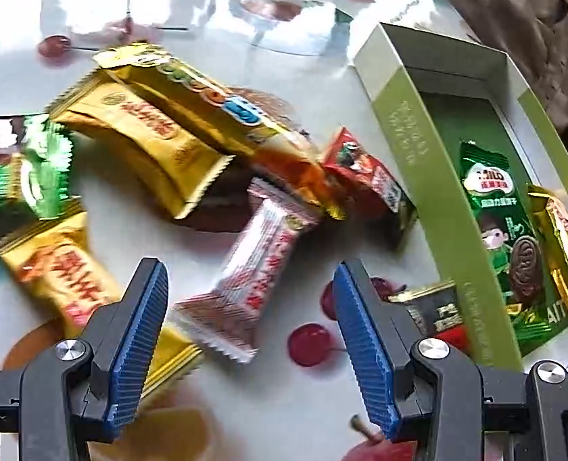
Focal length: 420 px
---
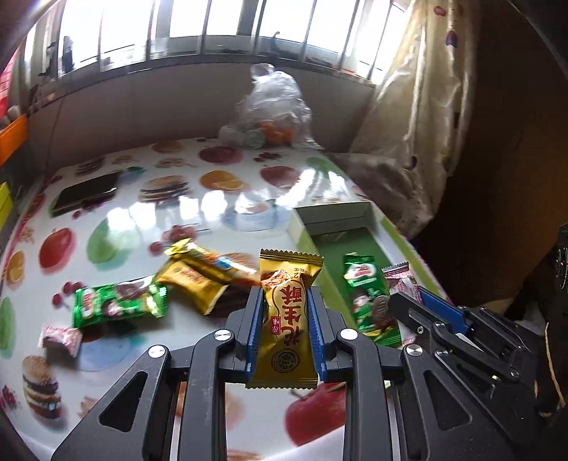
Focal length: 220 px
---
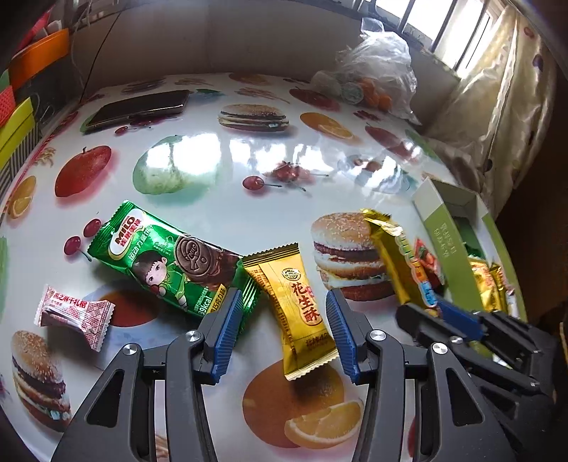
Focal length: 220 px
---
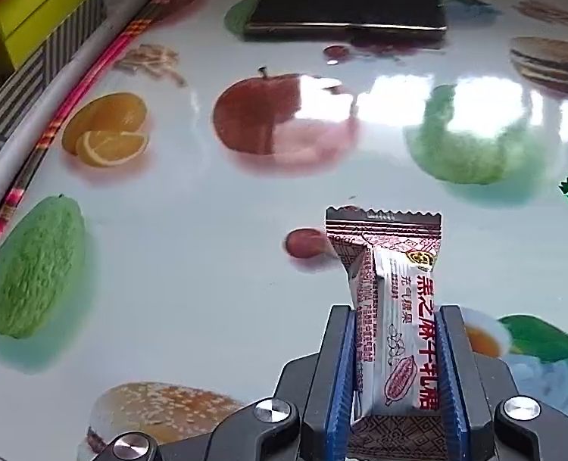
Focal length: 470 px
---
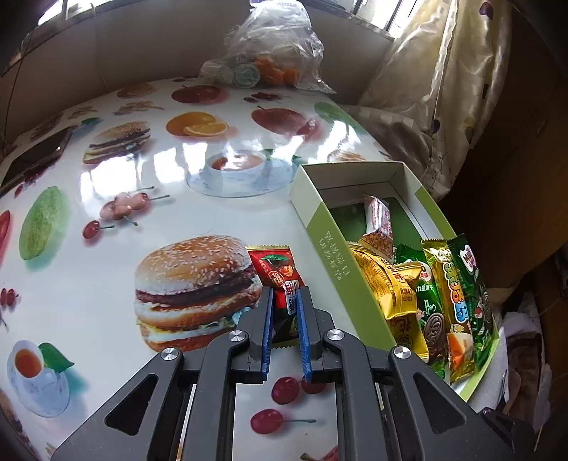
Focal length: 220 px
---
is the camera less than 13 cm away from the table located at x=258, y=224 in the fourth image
no
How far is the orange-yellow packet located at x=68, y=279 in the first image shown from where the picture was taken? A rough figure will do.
13 cm
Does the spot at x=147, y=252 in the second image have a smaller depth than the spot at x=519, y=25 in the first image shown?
yes
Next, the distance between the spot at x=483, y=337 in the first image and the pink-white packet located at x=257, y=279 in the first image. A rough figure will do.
12 cm
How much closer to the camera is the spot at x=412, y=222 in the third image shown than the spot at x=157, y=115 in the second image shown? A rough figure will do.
21 cm
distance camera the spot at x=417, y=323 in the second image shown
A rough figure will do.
11 cm
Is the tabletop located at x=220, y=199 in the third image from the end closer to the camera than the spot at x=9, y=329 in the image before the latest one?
yes
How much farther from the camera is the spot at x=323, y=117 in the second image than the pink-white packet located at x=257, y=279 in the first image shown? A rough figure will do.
47 cm
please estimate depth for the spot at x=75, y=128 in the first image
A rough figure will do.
16 cm
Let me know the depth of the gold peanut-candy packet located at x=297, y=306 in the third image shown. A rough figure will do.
12 cm
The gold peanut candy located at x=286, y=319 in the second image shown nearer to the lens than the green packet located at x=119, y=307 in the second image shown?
yes
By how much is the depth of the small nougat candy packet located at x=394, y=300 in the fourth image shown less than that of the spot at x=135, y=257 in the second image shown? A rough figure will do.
12 cm
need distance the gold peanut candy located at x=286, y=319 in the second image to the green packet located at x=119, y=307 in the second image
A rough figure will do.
19 cm
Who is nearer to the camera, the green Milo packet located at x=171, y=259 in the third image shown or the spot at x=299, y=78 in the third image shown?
the green Milo packet located at x=171, y=259 in the third image shown
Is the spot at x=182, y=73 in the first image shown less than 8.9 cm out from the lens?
no
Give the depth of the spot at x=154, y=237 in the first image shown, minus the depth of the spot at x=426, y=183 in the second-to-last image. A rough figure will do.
-8 cm
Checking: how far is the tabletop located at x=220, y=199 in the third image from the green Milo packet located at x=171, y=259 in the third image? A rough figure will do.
7 cm
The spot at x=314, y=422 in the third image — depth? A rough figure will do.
10 cm
